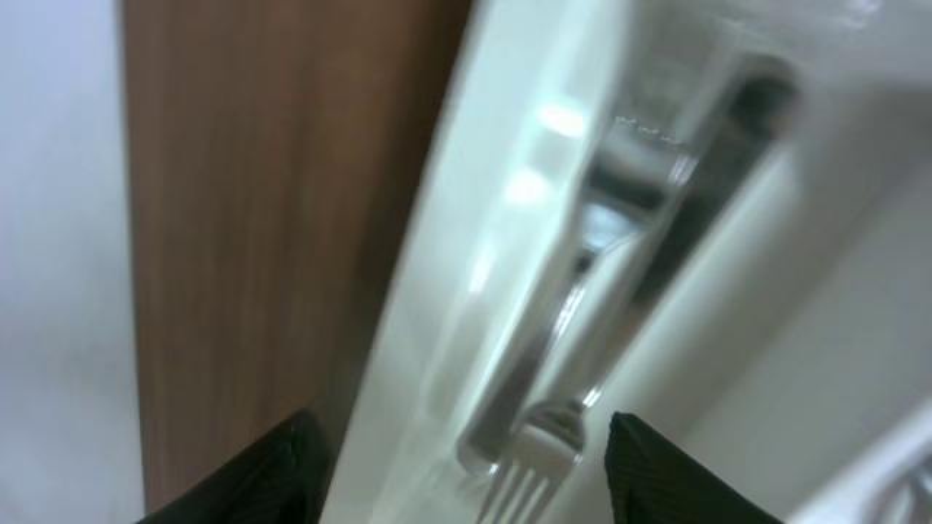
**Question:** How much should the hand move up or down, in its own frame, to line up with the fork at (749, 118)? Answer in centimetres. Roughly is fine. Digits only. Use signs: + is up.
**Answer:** 5

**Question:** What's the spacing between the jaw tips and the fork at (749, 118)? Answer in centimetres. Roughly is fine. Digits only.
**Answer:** 11

